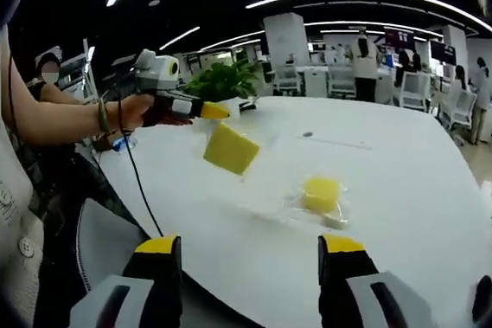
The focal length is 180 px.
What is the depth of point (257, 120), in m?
0.905
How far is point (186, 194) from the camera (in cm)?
49.0
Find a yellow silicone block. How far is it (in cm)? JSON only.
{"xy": [229, 151], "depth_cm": 32.7}
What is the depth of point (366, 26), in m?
3.786
